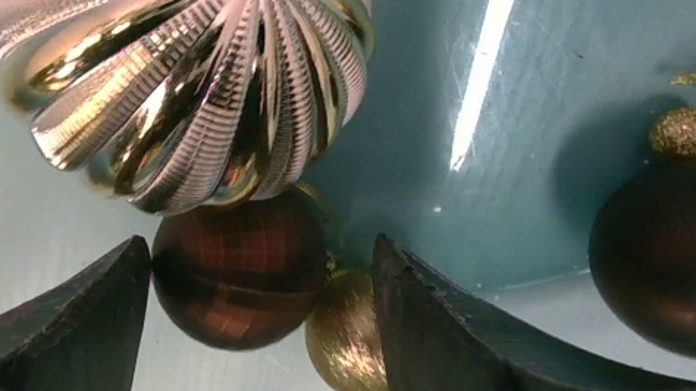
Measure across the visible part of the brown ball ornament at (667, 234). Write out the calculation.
True span ≈ 4.3 cm
Edge pixels: (667, 163), (667, 349)
Apparent span = 349 - 163 = 186 px
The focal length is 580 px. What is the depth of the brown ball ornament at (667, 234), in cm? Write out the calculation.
Depth = focal length × true span / apparent span = 580 × 4.3 / 186 = 13.4 cm
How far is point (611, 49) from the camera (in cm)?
14.4
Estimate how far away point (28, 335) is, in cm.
8.4
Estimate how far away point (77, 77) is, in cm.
9.2
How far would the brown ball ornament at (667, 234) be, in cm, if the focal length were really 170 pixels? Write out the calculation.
Depth = focal length × true span / apparent span = 170 × 4.3 / 186 = 3.9 cm
